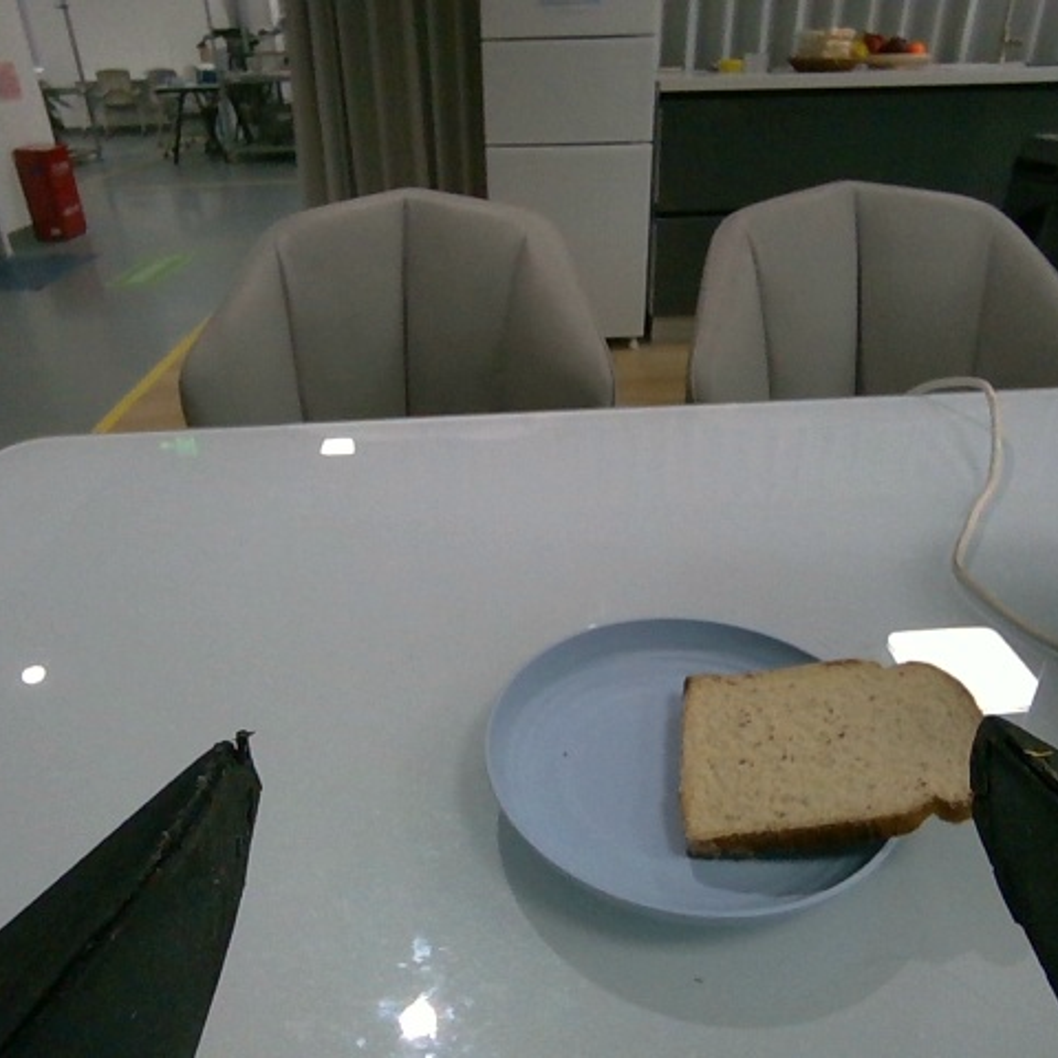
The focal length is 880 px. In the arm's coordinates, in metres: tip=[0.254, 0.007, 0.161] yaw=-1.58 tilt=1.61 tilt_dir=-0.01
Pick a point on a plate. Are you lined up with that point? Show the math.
Plate: pixel (578, 761)
Spot straight below the gripper: below the picture
Gap right in the picture ≈ 0.032 m
Gap up in the picture ≈ 0.260 m
Picture right, in the arm's axes = (cos(yaw), sin(yaw)) = (cos(-1.58), sin(-1.58)) = (-0.009, -1.000)
Picture up, in the arm's axes = (-sin(yaw), cos(yaw)) = (1.000, -0.009)
Move = gap right · picture right + gap up · picture up = 0.032 · (-0.009, -1.000) + 0.260 · (1.000, -0.009) = (0.260, -0.034) m
Target = tip + move = (0.254, 0.007) + (0.260, -0.034) = (0.514, -0.027) m
Length of the move = √(0.260² + (-0.034)²) = 0.262 m
Lined up (within 0.02 m)? 0.262 ≥ 0.02, so no
